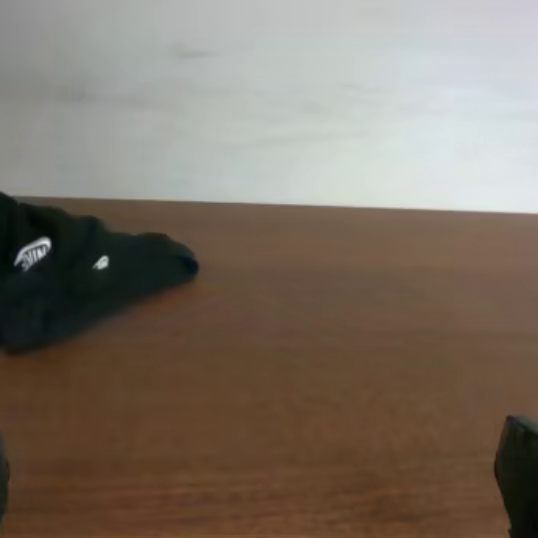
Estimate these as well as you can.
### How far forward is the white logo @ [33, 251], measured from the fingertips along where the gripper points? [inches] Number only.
12.5

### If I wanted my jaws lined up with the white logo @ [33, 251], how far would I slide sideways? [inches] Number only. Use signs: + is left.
7.4

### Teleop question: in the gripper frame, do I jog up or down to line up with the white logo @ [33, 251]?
down

